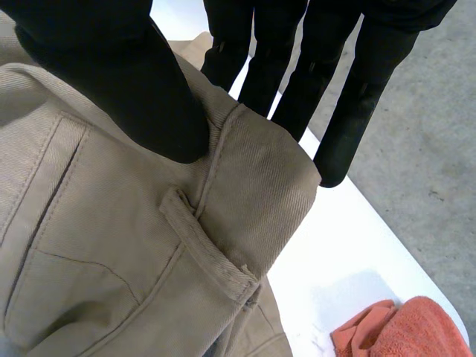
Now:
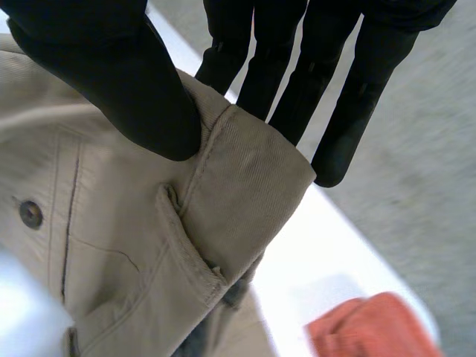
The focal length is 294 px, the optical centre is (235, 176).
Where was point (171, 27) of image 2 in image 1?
out of view
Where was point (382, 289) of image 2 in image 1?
[411, 289]
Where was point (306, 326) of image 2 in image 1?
[328, 331]
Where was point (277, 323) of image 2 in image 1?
[296, 327]
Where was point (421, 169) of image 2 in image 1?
[468, 158]
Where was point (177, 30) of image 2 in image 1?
out of view
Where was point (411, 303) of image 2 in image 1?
[441, 305]
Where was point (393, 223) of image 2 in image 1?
[428, 216]
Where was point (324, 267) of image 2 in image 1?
[350, 262]
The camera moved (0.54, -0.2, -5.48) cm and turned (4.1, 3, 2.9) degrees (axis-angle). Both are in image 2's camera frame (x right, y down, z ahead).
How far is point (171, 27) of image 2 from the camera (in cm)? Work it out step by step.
Match in image 1: out of view, so can't triangulate
Depth ~ 83.4 cm
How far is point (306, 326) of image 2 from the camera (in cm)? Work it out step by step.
Match in image 1: (328, 331)
Lens distortion: small
With the camera's turn undone = (328, 331) rotated by (-4.1, -3, -2.9) degrees = (323, 351)
Shift in y = 351 - 326 = 25 px
Pixels from centre = 351 - 176 = 175 px
Depth = (focal length * move down - pixels from centre * move ahead) / shift = (294 * (-0.2) - 175 * (-5.48)) / 25 = (-58.8 - (-959)) / 25 = 900.2 / 25 = 36.0 cm
